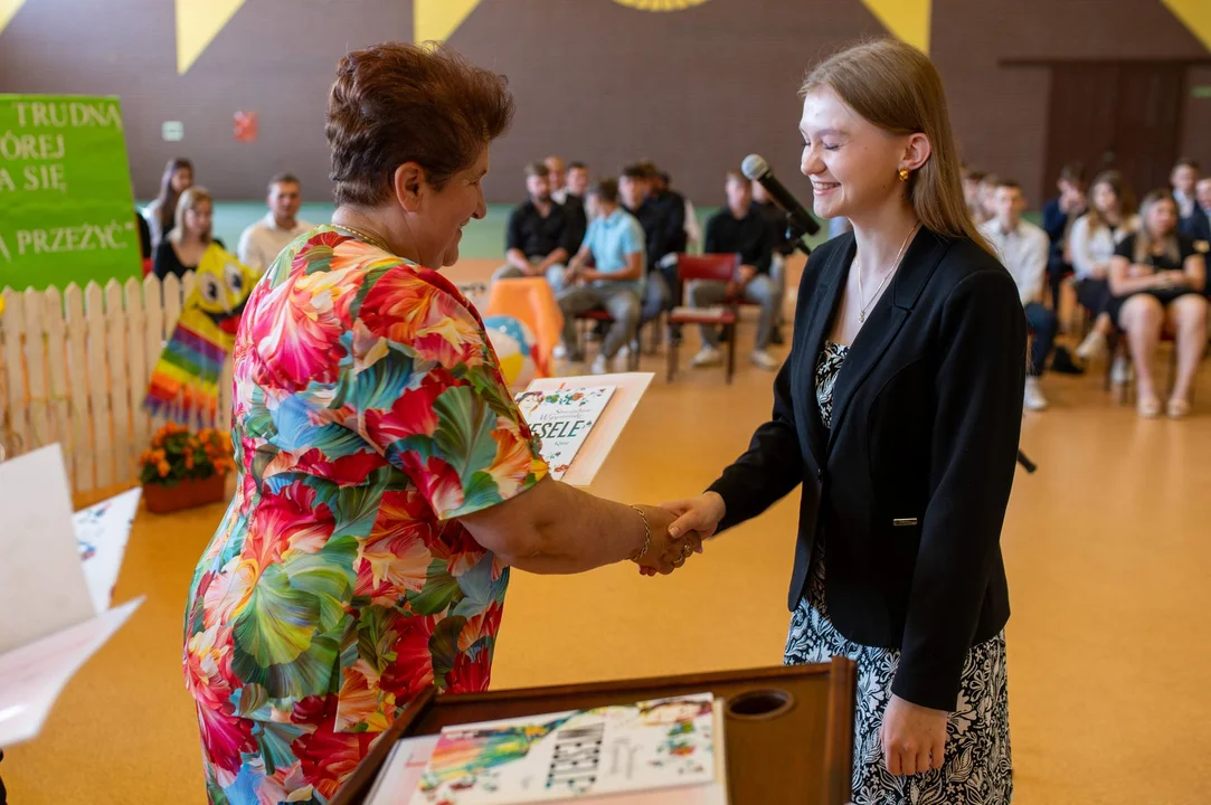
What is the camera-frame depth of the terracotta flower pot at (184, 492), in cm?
510.9
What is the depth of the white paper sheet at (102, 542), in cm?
112.3
